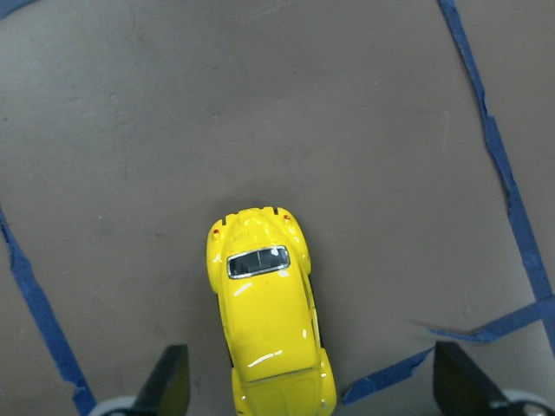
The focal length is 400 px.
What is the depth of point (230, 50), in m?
0.193
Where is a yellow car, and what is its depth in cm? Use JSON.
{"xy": [257, 250], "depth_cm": 17.3}
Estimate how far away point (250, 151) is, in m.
0.197
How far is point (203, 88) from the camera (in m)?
0.193
